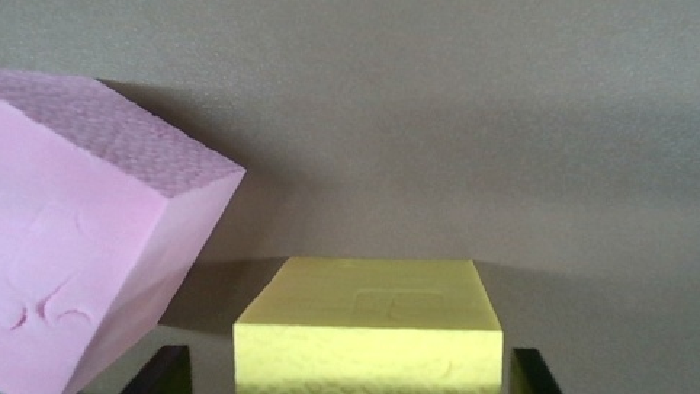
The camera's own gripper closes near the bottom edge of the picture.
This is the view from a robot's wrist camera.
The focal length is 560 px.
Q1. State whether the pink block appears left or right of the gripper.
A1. left

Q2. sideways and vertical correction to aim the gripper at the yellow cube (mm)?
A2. right 7 mm, up 23 mm

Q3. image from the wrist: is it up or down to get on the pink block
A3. up

